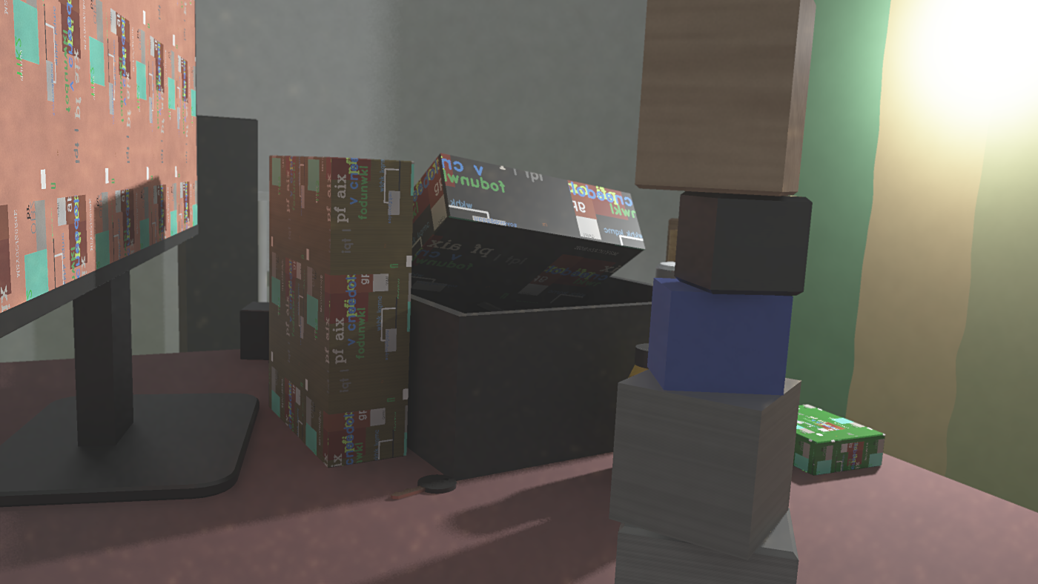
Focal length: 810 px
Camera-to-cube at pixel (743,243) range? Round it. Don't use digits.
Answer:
Twenty-one centimetres.
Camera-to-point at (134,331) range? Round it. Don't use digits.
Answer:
Two hundred ninety-seven centimetres.
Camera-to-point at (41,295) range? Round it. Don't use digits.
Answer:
Forty-one centimetres.
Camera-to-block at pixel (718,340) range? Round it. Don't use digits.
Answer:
Twenty-two centimetres.
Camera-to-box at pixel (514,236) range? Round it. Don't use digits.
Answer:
Sixty-nine centimetres.
